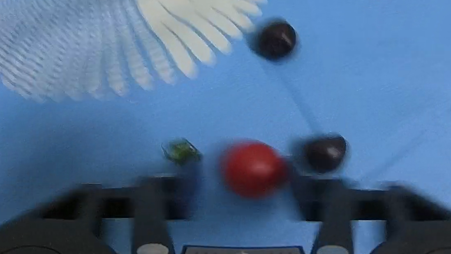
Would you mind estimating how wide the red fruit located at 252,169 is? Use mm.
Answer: 28 mm, roughly.
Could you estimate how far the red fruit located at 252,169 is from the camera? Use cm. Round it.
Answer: Its depth is about 14 cm.
